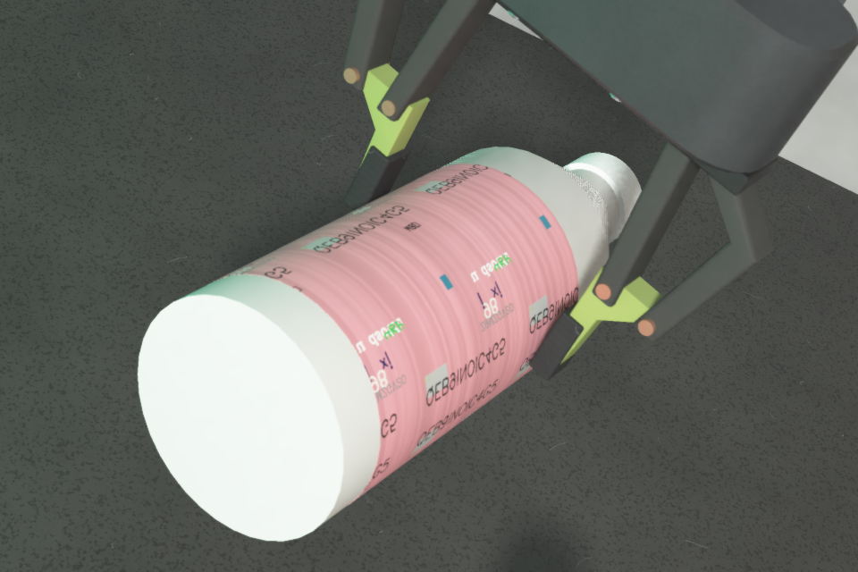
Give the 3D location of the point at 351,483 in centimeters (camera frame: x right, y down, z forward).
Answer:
(-1.9, 4.8, 37.7)

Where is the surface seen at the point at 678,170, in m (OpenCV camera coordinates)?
(0.063, -0.029, 0.392)

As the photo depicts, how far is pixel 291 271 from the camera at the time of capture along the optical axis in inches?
15.26

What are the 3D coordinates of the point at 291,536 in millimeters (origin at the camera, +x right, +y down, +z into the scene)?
(-34, 63, 389)

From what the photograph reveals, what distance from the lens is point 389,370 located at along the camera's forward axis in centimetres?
38.2

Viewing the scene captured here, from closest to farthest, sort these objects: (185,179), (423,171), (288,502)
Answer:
(288,502)
(185,179)
(423,171)

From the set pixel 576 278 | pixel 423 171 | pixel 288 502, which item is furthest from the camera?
pixel 423 171

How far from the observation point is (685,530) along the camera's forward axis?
0.609 m

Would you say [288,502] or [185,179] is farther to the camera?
[185,179]

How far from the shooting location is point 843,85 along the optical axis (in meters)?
2.270

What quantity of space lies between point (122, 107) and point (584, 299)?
0.314m

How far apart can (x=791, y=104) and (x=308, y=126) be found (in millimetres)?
374

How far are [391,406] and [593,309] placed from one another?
0.239 ft

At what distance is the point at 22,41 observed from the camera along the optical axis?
68.2cm

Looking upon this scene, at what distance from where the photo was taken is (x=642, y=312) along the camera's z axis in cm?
41.7

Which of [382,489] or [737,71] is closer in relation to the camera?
[737,71]

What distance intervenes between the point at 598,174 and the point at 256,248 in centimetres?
18.0

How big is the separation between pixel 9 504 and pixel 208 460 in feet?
0.466

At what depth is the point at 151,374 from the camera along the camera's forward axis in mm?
398

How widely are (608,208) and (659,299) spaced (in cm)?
9.2

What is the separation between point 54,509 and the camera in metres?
0.515

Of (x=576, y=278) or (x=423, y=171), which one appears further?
(x=423, y=171)

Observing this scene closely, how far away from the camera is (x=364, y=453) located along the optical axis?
0.376 meters
